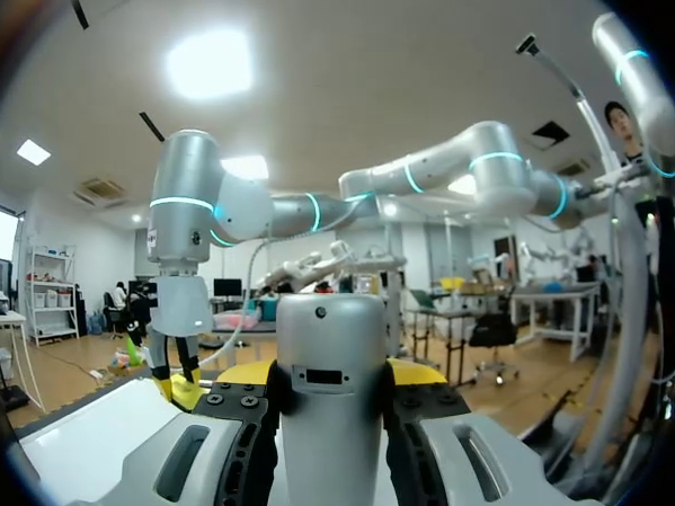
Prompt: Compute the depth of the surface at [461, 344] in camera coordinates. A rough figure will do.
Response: 175 cm

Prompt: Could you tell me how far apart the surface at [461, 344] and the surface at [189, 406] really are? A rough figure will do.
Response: 205 cm

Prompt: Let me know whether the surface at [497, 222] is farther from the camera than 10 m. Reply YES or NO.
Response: NO

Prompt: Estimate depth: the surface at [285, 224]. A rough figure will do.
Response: 52 cm

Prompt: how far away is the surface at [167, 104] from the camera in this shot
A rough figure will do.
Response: 148 cm

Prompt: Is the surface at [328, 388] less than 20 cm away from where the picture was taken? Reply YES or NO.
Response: YES

